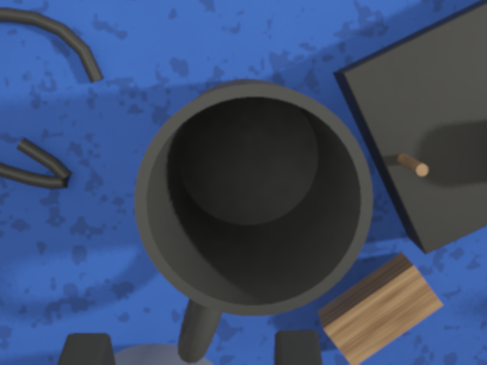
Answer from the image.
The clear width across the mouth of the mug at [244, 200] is 6.6 cm.
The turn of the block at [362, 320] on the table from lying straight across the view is 37°.
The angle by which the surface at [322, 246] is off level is 90°.
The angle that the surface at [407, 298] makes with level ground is 0°.
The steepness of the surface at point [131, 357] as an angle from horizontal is 83°.
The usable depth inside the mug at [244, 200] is 8.7 cm.
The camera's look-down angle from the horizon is 78°.
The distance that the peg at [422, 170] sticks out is 2.5 cm.
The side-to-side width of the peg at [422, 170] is 0.5 cm.
